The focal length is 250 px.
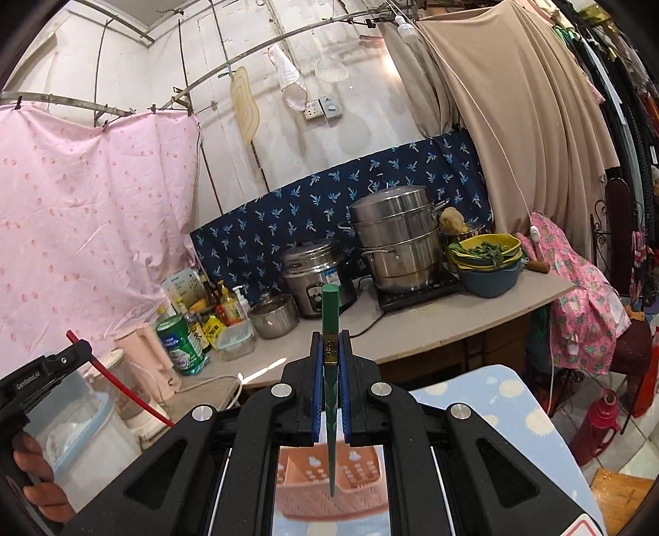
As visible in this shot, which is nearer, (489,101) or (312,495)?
(312,495)

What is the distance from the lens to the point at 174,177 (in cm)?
102.8

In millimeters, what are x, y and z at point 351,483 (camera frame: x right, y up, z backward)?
(28, -283, -248)

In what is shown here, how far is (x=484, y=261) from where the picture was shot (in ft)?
2.029

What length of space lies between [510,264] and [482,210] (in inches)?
16.37

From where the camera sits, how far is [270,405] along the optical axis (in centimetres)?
6.7

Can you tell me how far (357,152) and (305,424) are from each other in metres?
1.238

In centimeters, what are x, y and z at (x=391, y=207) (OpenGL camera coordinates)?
(18.0, 17.6, -72.0)

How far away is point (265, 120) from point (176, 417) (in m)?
1.305

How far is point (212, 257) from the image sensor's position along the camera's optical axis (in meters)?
1.231

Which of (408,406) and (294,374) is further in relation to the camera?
(294,374)

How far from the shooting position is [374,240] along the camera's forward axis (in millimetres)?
787

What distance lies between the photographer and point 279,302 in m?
0.920

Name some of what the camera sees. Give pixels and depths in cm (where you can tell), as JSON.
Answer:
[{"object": "red chopstick", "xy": [124, 389]}, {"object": "light blue dotted cloth", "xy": [506, 399], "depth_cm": 34.7}, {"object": "green chopstick", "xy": [331, 396]}]

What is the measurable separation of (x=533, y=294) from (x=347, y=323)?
2.017 ft

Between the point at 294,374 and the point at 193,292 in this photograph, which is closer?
the point at 294,374

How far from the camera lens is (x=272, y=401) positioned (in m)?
0.069

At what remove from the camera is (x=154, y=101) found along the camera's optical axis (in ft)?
3.101
